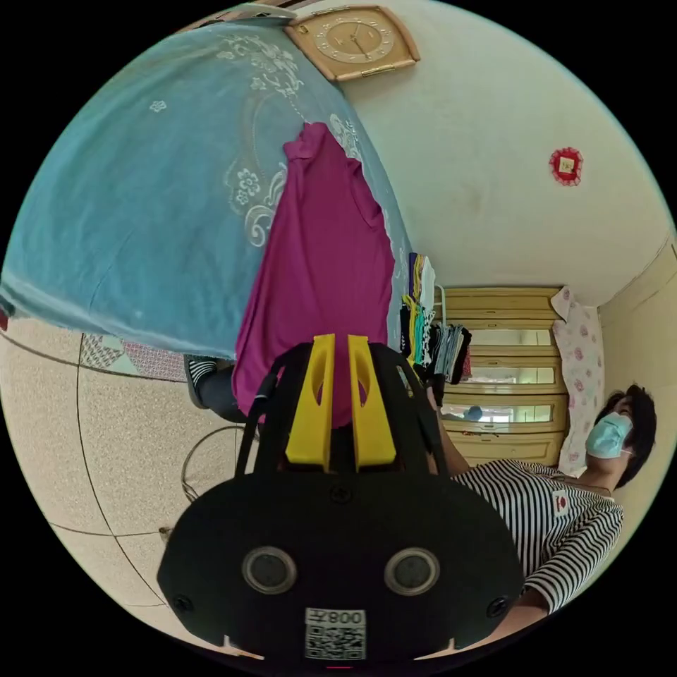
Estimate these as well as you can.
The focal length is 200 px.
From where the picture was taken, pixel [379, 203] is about 75.6 centimeters away.
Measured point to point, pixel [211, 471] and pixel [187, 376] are 48.9 centimeters apart.
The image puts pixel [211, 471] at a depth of 70.7 centimeters.
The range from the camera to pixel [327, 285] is 40.2 centimeters.
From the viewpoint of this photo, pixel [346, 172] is 46.0 centimeters away.
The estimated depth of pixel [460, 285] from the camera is 207.5 centimeters.
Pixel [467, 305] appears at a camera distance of 201.0 centimeters.
